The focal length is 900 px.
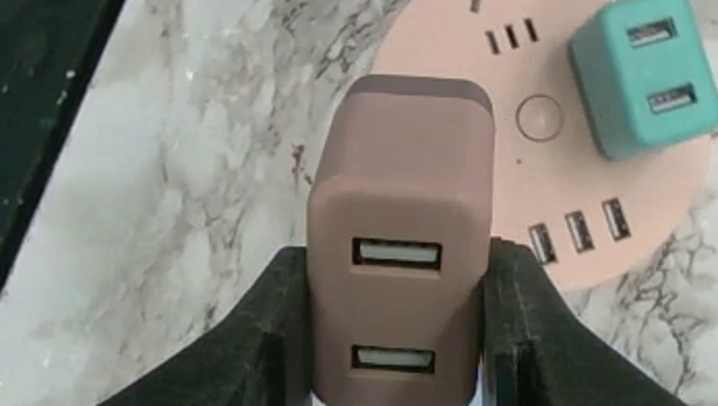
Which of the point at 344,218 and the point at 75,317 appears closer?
the point at 344,218

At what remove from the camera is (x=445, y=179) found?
0.123 meters

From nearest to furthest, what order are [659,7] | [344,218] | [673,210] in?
[344,218] → [659,7] → [673,210]

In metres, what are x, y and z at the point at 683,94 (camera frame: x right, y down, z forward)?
(0.085, -0.028, 0.227)

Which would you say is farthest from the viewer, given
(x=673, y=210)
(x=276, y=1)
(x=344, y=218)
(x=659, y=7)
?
(x=276, y=1)

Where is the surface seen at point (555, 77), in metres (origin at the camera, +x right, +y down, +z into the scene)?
(0.061, -0.039, 0.270)

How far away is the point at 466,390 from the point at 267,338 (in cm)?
4.1

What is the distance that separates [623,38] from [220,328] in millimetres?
155

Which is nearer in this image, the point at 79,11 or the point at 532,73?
the point at 532,73

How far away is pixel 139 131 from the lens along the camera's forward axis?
0.307 meters

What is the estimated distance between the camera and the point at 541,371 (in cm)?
9.0

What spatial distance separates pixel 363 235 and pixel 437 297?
0.014 metres

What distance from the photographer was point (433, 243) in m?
0.123

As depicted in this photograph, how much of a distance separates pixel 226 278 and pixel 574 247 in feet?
0.376

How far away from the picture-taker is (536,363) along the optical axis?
9.2 cm

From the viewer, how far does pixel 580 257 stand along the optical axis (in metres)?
0.269

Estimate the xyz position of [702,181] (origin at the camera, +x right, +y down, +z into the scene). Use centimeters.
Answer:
(11.7, -0.7, 29.6)

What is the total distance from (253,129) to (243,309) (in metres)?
0.196

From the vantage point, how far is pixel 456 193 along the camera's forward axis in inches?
4.75

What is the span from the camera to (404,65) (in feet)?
0.898

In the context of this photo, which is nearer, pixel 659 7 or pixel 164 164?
pixel 659 7

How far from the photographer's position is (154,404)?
8.5 centimetres
